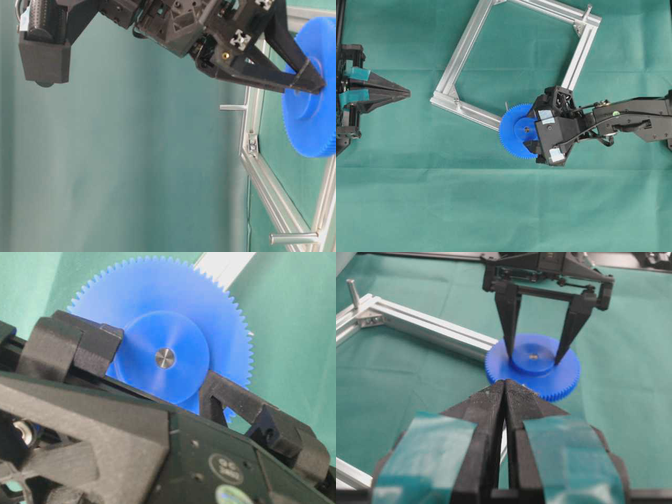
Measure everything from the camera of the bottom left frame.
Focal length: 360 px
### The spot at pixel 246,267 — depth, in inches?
It's 10.6 in away.

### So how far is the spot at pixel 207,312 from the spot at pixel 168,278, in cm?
That's roughly 2.5 cm.

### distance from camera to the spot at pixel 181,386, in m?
Estimated at 0.177 m.

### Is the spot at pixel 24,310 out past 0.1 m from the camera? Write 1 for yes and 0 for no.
1

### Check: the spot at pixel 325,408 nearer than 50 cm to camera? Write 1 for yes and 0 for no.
1

